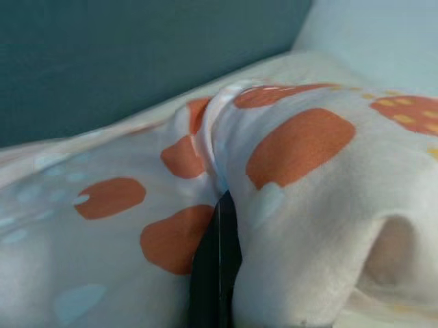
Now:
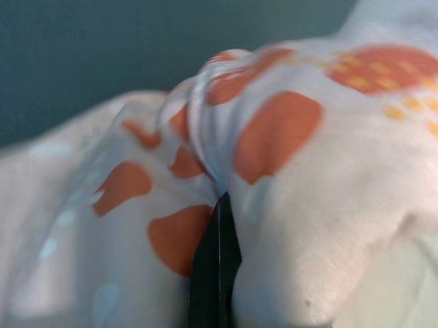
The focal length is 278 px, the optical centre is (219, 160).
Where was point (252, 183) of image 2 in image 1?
moved
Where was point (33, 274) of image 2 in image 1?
out of view
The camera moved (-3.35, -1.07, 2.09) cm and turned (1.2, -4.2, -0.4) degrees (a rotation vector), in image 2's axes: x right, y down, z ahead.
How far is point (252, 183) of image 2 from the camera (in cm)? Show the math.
Same point in image 1: it moved, so can't triangulate
Estimated depth ≈ 7.2 cm
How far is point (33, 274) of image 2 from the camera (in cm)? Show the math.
Same point in image 1: out of view, so can't triangulate
Estimated depth ≈ 8.2 cm
